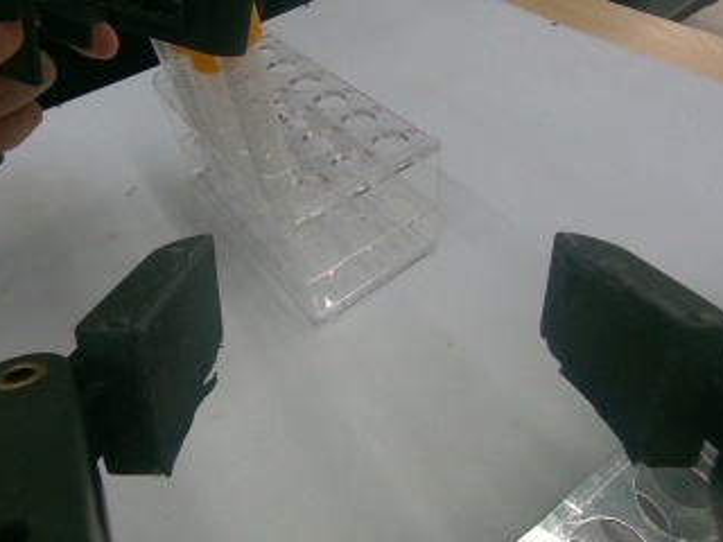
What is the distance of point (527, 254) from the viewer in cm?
26.5

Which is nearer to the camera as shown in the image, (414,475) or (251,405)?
(414,475)

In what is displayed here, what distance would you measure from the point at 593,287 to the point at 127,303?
7.8 cm

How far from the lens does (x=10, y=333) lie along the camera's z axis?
10.20 inches

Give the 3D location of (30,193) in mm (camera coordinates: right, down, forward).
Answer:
(-230, -54, 332)

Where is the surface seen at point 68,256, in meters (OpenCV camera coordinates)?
(-0.178, -0.009, 0.292)

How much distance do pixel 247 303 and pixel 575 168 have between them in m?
0.212

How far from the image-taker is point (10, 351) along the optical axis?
25.1cm

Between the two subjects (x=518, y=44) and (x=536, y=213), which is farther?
(x=518, y=44)

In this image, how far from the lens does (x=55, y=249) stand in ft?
0.972

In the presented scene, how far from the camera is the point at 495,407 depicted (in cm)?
21.3

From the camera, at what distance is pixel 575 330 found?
0.093m

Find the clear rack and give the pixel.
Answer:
(344, 213)

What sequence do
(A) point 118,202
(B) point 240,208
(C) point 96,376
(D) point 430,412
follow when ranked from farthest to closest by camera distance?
(A) point 118,202, (B) point 240,208, (D) point 430,412, (C) point 96,376

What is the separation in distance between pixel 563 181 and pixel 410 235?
10.3 centimetres

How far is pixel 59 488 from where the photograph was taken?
49mm

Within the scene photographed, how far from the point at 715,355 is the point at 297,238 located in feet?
0.491

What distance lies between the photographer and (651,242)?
0.860ft
